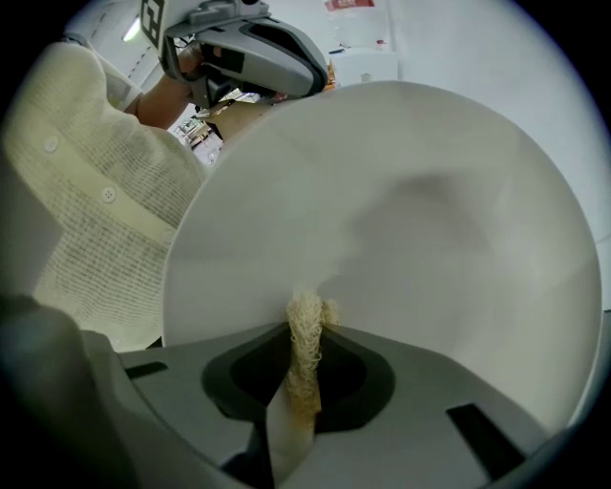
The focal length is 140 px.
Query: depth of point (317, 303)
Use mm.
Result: Estimated at 107 millimeters.
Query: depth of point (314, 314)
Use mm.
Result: Estimated at 100 millimeters.
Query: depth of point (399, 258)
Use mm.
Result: Estimated at 118 millimeters.
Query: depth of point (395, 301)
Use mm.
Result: Estimated at 109 millimeters.
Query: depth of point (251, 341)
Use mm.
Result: Estimated at 71 millimeters.
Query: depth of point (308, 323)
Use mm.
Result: Estimated at 96 millimeters.
